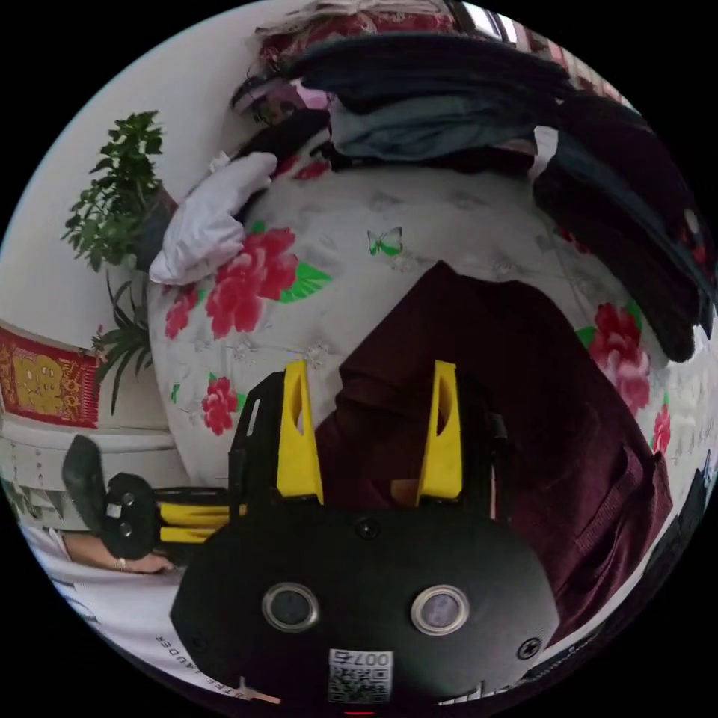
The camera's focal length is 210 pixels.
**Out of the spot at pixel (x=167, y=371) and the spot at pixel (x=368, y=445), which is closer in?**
the spot at pixel (x=368, y=445)

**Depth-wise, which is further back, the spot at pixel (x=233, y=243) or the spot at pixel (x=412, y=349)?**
the spot at pixel (x=233, y=243)

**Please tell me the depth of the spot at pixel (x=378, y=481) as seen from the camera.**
around 19.3 cm

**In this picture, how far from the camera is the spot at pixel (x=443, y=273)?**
around 20.1 cm

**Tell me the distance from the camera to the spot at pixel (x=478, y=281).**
around 20.4 cm

